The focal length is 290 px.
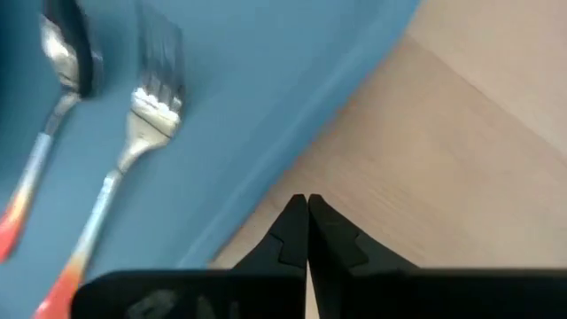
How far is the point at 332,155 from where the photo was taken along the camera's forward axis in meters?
0.126

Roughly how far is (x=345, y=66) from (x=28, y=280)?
209mm

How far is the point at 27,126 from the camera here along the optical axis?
151mm

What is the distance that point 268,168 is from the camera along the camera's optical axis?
134 mm

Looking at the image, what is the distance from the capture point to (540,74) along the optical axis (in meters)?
0.104

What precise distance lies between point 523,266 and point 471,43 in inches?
3.56

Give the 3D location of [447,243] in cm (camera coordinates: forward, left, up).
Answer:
(11.9, -6.9, -3.5)

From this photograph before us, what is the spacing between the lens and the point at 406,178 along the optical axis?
0.119 metres

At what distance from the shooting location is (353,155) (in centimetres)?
12.3

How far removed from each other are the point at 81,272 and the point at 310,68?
164 millimetres

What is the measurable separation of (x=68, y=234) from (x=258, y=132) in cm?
12.2

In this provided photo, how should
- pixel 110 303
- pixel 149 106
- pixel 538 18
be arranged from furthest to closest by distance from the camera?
pixel 149 106
pixel 538 18
pixel 110 303

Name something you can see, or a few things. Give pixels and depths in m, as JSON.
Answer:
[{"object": "spoon", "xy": [66, 53], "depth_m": 0.130}, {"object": "fork", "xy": [151, 89], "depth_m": 0.135}]

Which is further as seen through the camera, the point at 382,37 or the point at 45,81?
the point at 45,81

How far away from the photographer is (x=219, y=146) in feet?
0.451

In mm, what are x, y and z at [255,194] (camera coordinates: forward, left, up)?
(137, 13, -16)

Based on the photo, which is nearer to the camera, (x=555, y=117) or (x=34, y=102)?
(x=555, y=117)

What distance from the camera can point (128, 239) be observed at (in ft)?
0.501
